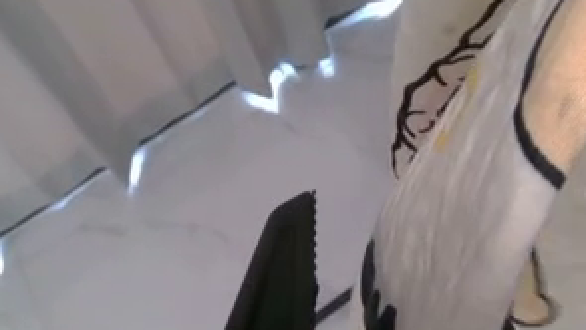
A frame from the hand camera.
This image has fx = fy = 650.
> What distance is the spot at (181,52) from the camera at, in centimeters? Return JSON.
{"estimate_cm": 147.5}
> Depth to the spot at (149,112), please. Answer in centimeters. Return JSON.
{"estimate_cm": 153.1}
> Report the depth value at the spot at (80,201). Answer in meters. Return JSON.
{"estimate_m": 1.540}
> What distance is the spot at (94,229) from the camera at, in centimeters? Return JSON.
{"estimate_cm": 149.2}
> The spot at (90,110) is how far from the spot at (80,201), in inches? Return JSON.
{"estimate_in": 9.9}
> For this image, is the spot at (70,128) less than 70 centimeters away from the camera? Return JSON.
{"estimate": false}
